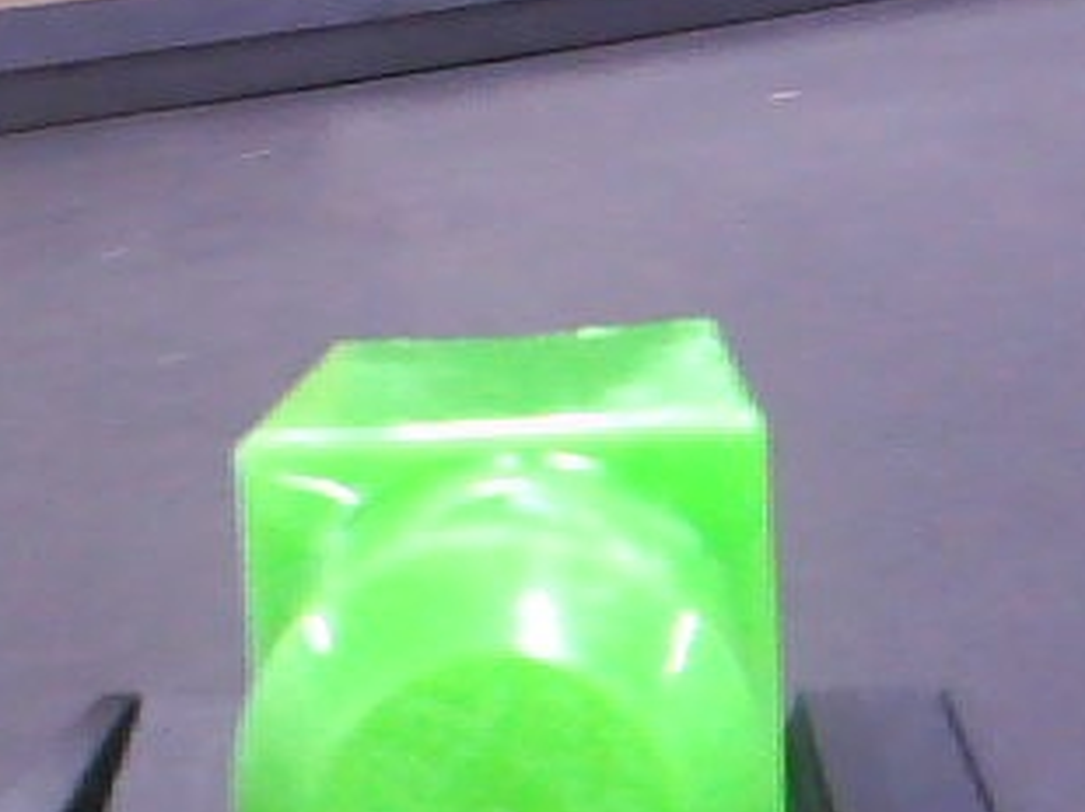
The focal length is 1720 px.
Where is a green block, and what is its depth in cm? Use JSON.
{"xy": [505, 607], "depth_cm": 9.6}
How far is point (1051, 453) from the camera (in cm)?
71.4
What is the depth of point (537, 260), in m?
0.877
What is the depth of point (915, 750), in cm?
10.8
